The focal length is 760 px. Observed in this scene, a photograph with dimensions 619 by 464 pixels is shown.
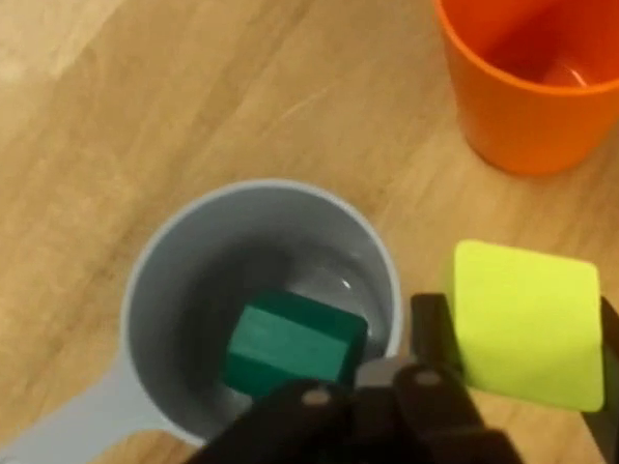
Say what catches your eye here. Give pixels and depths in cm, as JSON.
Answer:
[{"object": "green block", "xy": [297, 343], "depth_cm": 24.4}, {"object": "yellow block", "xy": [529, 326], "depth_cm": 15.2}]

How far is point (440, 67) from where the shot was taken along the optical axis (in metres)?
0.316

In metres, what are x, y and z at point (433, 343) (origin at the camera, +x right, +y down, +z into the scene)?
(0.023, 0.021, 0.140)

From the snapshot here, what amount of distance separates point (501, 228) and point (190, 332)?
12.2cm

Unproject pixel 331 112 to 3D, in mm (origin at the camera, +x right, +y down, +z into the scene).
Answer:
(9, -49, 317)

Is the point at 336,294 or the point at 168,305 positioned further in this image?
the point at 336,294

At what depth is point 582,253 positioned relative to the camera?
0.280 m

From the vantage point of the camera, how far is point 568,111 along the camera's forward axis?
0.728 feet

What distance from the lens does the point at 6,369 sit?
302 millimetres

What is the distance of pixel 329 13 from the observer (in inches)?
13.08

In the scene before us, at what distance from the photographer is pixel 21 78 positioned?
1.137 feet

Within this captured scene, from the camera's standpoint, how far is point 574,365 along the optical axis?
14.8 cm

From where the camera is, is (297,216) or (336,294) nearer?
(297,216)

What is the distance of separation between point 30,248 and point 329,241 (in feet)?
0.422

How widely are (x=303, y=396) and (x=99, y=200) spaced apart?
0.730 ft

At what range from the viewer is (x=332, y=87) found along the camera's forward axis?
1.052ft

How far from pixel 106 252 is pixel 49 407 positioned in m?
0.063

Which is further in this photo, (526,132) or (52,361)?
(52,361)
